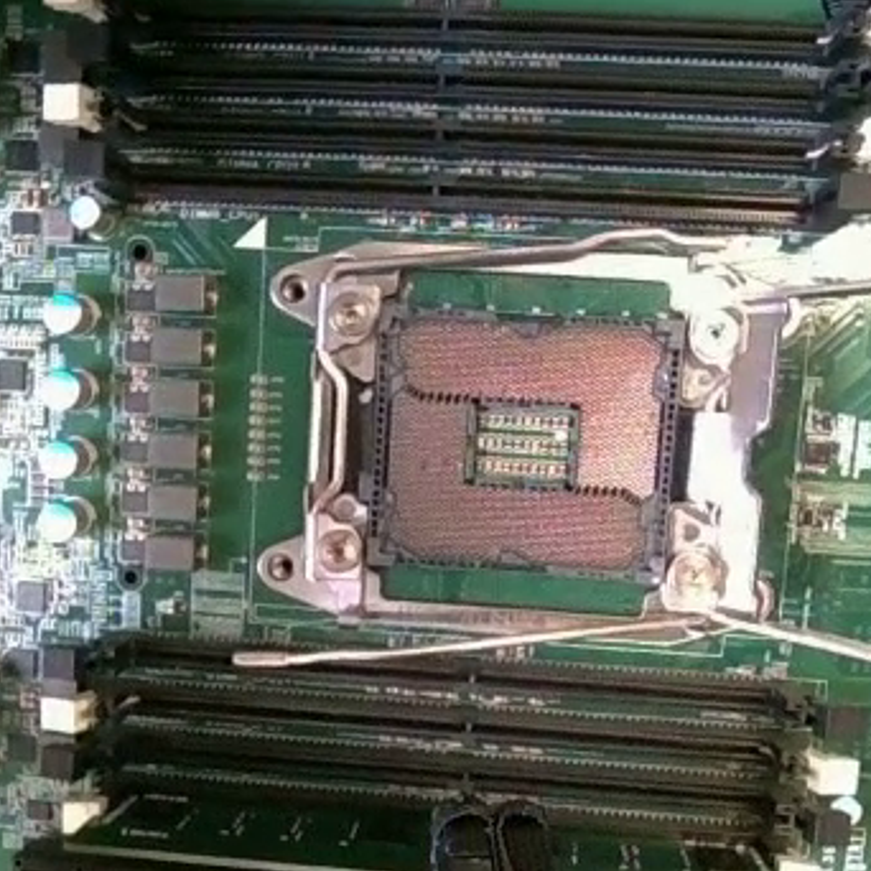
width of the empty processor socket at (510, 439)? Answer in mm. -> about 57 mm
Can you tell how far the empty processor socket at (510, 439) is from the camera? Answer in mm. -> about 198 mm
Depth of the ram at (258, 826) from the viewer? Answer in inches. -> about 7.7 in
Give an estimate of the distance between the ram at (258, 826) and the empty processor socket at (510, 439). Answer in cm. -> about 9.0 cm
